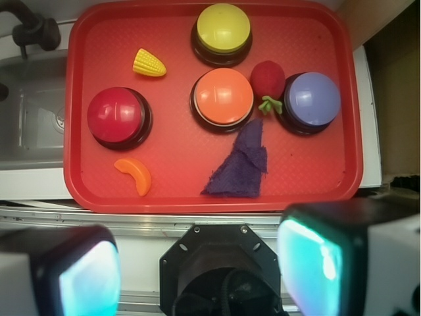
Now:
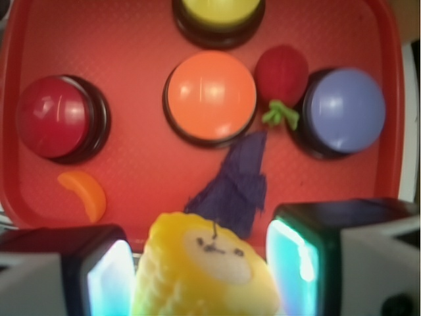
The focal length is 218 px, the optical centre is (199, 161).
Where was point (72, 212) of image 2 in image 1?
[124, 190]
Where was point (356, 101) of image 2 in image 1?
[319, 92]
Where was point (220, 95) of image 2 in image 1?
[229, 96]
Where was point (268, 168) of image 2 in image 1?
[266, 144]
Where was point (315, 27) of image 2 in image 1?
[287, 48]
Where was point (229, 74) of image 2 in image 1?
[234, 81]
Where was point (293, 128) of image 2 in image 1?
[280, 113]
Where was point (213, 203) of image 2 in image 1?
[230, 171]
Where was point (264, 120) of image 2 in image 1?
[259, 108]
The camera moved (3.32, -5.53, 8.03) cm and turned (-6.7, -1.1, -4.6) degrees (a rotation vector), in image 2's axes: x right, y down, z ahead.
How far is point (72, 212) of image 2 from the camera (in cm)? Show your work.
Same point in image 1: (124, 190)
Lens distortion: too large to triangulate
Depth ≈ 21.7 cm
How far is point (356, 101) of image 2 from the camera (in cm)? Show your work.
Same point in image 1: (319, 92)
Lens distortion: too large to triangulate
Depth ≈ 17.3 cm
